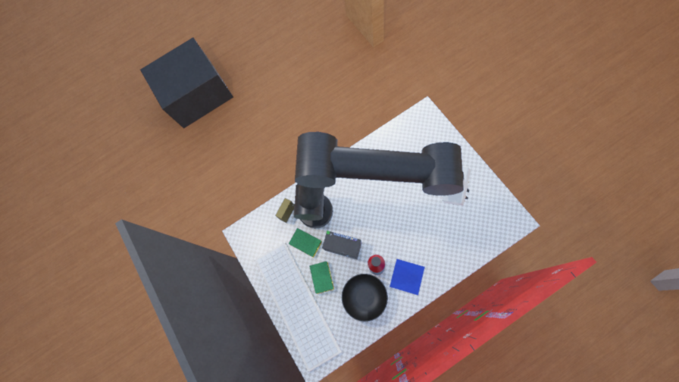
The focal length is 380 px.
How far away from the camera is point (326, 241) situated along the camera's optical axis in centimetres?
135.0

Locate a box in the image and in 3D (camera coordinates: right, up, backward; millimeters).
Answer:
(342, 245), at (9, -189, -1340)

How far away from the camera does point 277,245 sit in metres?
1.423

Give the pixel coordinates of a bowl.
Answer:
(364, 297)

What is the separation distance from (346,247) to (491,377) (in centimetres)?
126.5

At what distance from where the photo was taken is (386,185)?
1.458 meters

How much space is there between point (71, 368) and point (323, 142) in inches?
91.91

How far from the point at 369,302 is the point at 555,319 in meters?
1.286

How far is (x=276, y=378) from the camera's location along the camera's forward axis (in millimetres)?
1383

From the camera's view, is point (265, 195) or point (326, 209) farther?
point (265, 195)

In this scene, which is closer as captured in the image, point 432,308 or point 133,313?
point 432,308

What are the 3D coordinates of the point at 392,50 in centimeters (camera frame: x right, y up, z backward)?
(36.1, 96.3, -262.8)

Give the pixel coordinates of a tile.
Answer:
(407, 277)

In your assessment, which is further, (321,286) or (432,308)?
(432,308)

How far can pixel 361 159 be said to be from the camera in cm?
91.7

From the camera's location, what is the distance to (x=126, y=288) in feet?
7.700

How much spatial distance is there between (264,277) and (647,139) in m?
2.339

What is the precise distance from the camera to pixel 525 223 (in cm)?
136.0

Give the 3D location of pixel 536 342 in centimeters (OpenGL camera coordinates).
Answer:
(103.2, -79.3, -201.4)

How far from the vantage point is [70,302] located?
2.362 m
